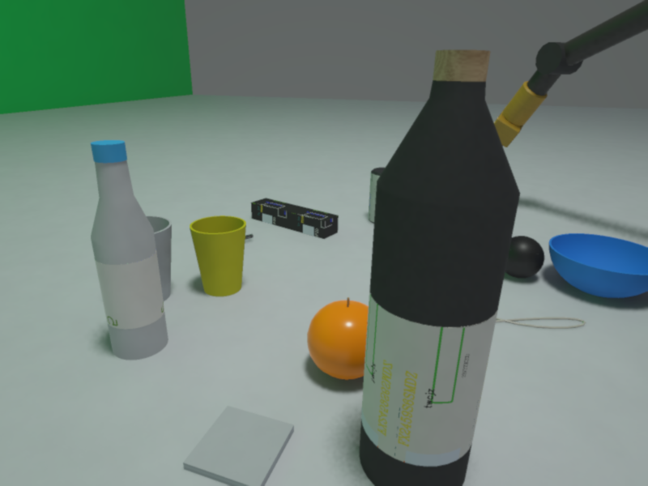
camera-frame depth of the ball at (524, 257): 64.5 cm.
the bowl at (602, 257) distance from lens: 70.0 cm.
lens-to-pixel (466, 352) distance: 27.3 cm.
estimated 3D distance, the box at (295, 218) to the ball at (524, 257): 41.8 cm.
